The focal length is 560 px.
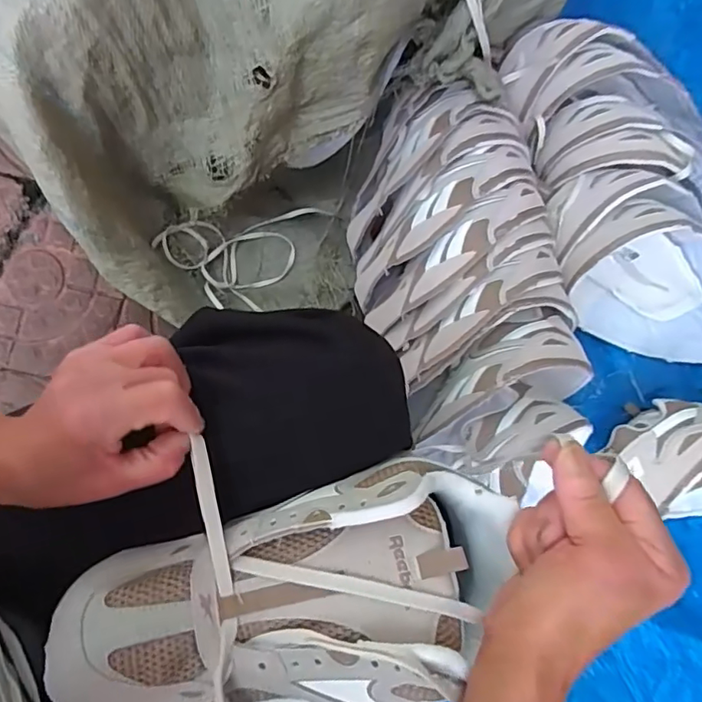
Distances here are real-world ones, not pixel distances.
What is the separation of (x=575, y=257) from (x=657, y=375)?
0.671 feet

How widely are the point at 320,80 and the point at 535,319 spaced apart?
0.328 meters

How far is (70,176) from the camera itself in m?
0.532

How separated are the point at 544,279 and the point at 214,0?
42.0cm

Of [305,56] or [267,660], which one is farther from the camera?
[305,56]

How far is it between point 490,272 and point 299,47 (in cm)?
28.4

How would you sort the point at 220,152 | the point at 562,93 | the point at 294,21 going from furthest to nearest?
the point at 562,93, the point at 220,152, the point at 294,21

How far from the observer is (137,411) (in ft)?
0.822

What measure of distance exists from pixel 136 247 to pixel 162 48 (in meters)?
0.197

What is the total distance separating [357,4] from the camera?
19.71 inches

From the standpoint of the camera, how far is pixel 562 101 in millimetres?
697

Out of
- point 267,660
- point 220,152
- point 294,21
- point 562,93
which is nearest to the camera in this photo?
point 267,660

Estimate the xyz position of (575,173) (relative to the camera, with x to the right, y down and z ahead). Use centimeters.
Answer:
(25.3, -20.0, 68.0)

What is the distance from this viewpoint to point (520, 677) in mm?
228

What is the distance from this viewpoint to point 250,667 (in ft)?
0.855

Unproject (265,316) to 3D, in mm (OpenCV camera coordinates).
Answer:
(-52, -20, 334)

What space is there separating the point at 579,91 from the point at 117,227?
557 mm

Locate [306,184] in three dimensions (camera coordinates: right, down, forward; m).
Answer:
(-0.063, -0.220, 0.758)

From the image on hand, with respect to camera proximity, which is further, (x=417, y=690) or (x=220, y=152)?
(x=220, y=152)

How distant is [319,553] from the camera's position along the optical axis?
0.917 ft

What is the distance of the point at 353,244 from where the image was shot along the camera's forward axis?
2.248 feet

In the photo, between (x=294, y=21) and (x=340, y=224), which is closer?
(x=294, y=21)

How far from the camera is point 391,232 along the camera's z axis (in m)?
0.661
